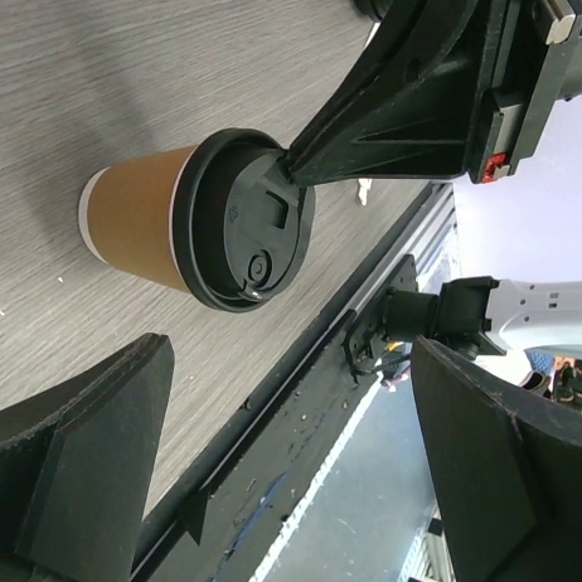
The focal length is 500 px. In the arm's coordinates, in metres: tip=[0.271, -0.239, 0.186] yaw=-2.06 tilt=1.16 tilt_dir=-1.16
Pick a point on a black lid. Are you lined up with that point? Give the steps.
Black lid: at (242, 219)
Spot straight below the gripper: (8, 303)
Offset right in the picture: about 0.045 m
Offset up in the picture: about 0.040 m
Picture right, in the arm's axes = (cos(yaw), sin(yaw)) = (cos(-2.06), sin(-2.06)) = (-0.470, -0.883)
Picture up, in the arm's axes = (-sin(yaw), cos(yaw)) = (0.883, -0.470)
Move = offset right * picture right + offset up * picture up = 0.045 * (-0.470, -0.883) + 0.040 * (0.883, -0.470) = (0.014, -0.059) m
New position = tip + move = (0.271, -0.239) + (0.014, -0.059) = (0.285, -0.298) m
Distance to move = sqrt(0.014^2 + (-0.059)^2) = 0.061 m
Lined up (within 0.02 m)? 0.061 >= 0.02, so no
